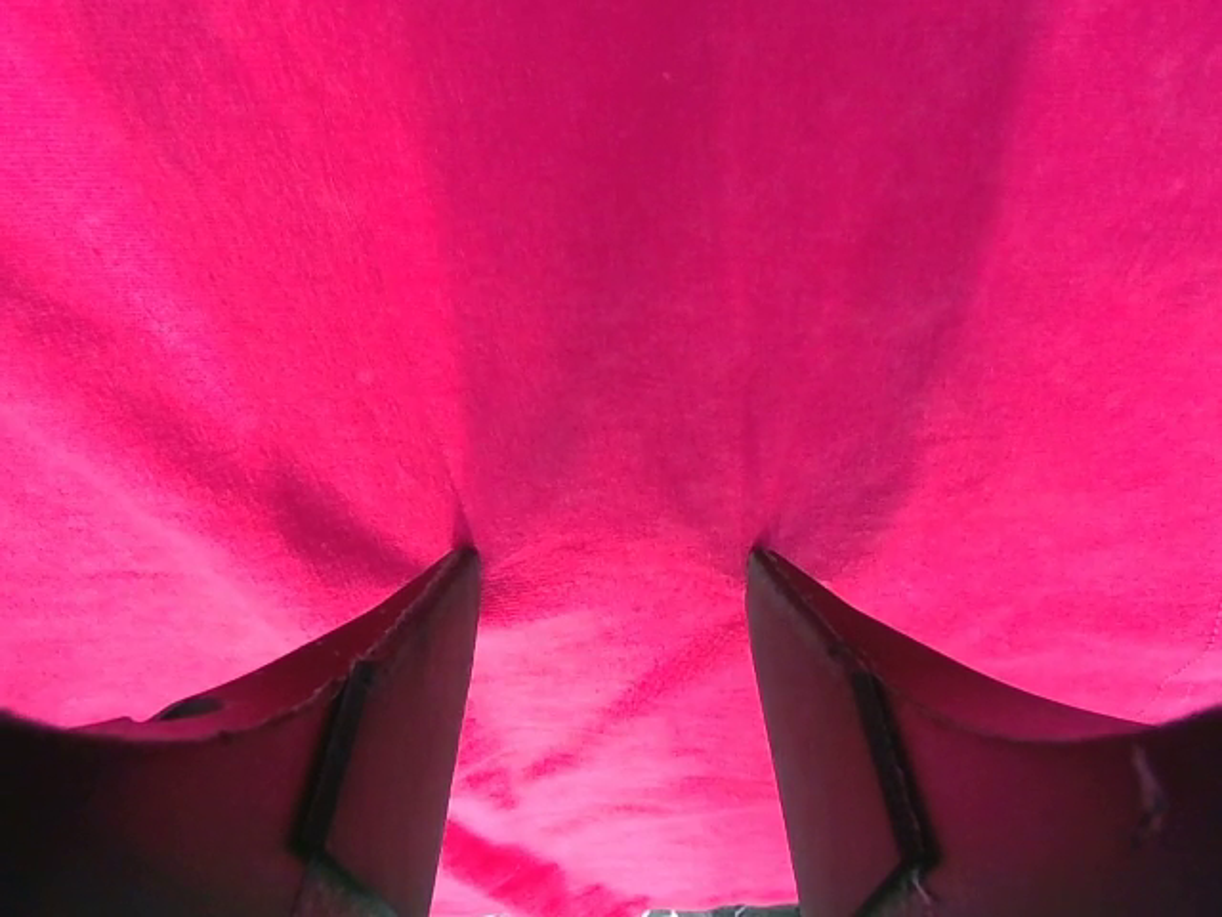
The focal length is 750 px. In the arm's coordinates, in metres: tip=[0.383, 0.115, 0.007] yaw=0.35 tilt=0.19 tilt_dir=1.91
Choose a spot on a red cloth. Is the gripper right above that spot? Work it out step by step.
Red cloth: at (631, 291)
Going straight down, the gripper lands at: (609, 564)
Error right in the picture ≈ 0.004 m
Error up in the picture ≈ 0.060 m
Picture right, in the arm's axes = (cos(yaw), sin(yaw)) = (cos(0.35), sin(0.35)) = (0.939, 0.343)
Picture up, in the arm's axes = (-sin(yaw), cos(yaw)) = (-0.343, 0.939)
Move = error right * picture right + error up * picture up = 0.004 * (0.939, 0.343) + 0.060 * (-0.343, 0.939) = (-0.017, 0.058) m
Goal = tip + move = (0.383, 0.115) + (-0.017, 0.058) = (0.366, 0.173) m
Length of the move = sqrt((-0.017)^2 + 0.058^2) = 0.060 m
Lined up (within 0.02 m)? 0.060 >= 0.02, so no
